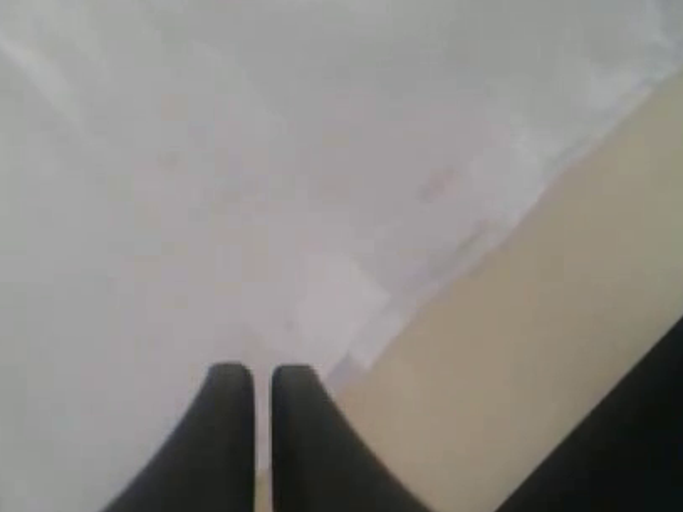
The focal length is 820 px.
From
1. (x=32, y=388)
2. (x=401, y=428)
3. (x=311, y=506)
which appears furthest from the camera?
(x=401, y=428)

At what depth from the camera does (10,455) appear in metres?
0.198

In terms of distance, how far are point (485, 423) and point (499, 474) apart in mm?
20

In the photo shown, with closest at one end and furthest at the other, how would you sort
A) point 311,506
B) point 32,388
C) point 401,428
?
point 311,506
point 32,388
point 401,428

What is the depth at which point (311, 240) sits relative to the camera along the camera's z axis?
0.219 m

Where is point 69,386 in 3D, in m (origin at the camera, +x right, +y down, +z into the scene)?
(-0.068, 0.033, 0.200)

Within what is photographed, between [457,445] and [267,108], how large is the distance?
120mm

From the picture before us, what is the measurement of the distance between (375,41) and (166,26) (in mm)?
54

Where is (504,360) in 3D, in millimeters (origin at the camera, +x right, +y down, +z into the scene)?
(49, 32, 257)

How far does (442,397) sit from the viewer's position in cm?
25.0

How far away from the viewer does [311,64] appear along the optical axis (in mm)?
208

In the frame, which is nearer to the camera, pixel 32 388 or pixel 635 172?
pixel 32 388

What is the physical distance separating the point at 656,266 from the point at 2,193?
0.199 m

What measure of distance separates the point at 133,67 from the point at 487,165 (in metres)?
0.102

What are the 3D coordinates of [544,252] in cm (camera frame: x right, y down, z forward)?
(6.0, -0.1, 25.3)

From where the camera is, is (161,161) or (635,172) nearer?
(161,161)

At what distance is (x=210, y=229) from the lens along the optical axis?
0.678ft

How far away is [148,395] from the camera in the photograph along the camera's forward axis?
0.688 feet

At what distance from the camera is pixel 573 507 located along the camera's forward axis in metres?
0.348

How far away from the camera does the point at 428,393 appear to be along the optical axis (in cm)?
24.8

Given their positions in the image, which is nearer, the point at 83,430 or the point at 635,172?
the point at 83,430

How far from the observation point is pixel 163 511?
77 mm
